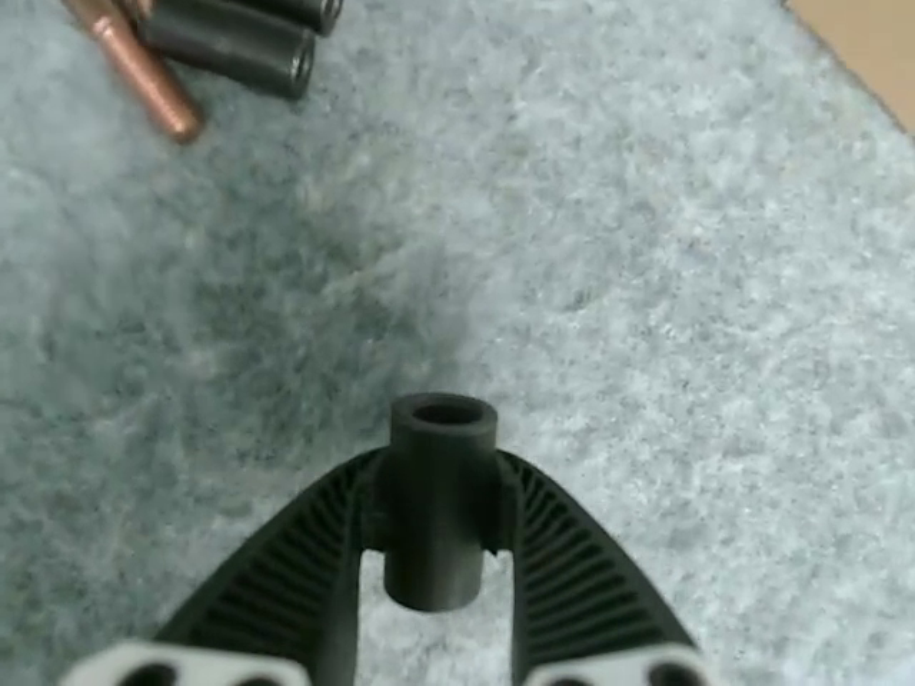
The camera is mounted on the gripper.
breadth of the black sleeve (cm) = 2.4
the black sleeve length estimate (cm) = 3.8
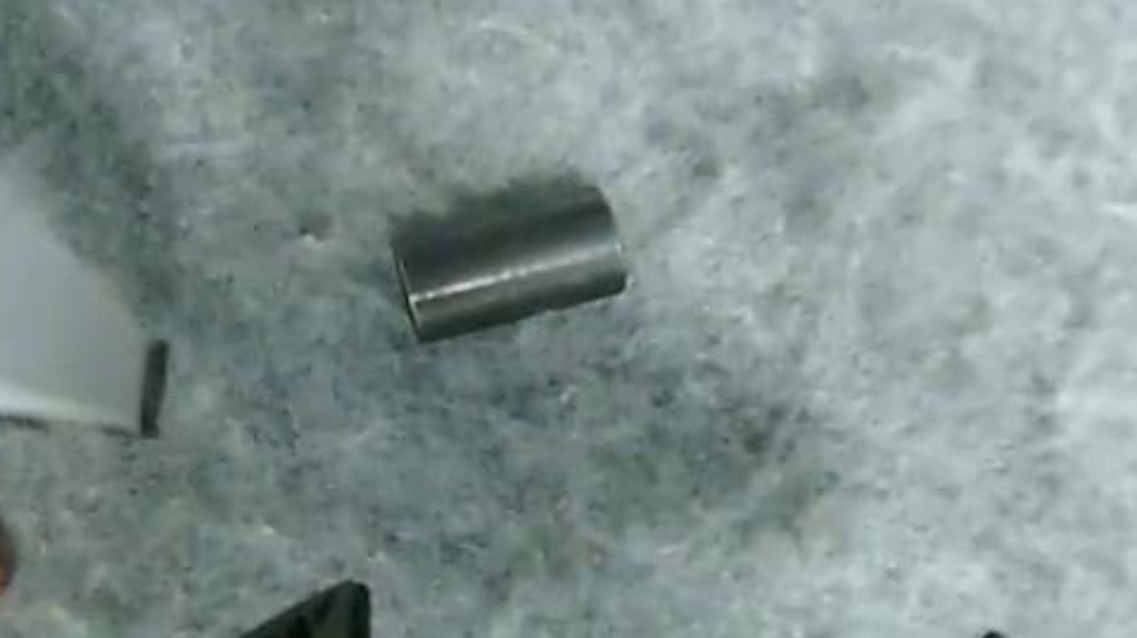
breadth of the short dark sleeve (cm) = 3.4
